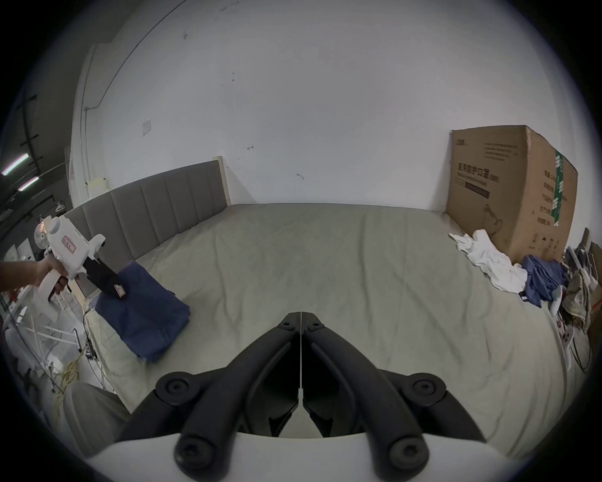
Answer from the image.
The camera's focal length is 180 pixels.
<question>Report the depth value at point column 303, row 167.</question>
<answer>About 40.8 in.</answer>
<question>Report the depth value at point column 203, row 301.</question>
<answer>About 15.4 in.</answer>
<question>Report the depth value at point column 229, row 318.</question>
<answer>About 13.5 in.</answer>
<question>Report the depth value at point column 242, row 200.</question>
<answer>About 50.1 in.</answer>
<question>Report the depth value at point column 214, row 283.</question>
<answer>About 17.9 in.</answer>
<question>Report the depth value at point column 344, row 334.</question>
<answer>About 11.5 in.</answer>
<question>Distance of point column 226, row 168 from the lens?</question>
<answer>About 46.8 in.</answer>
